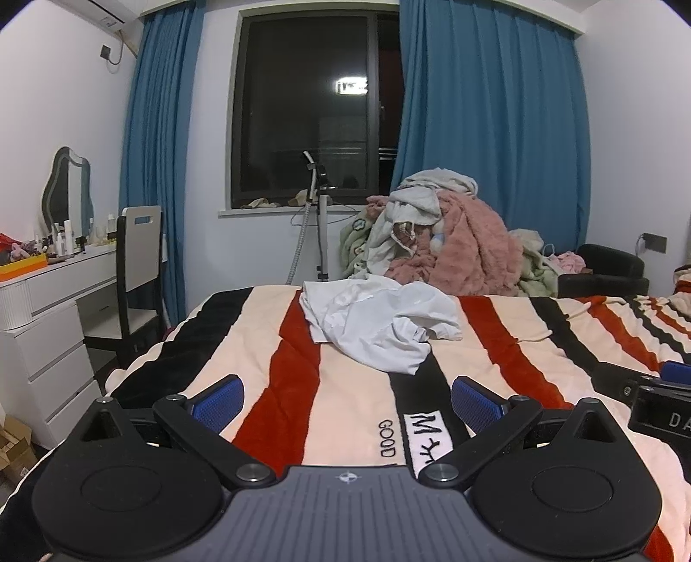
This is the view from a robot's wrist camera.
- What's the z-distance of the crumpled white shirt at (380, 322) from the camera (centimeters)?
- Its depth is about 56.7 centimeters.
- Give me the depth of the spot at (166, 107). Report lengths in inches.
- Somewhere near 56.4 inches.
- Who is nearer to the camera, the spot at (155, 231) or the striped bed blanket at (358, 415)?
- Closer: the striped bed blanket at (358, 415)
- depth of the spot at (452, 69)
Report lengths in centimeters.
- Roughly 147.4 centimeters.
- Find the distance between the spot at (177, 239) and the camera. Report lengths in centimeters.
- Somewhere near 171.9 centimeters.
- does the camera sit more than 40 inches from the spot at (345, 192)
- yep
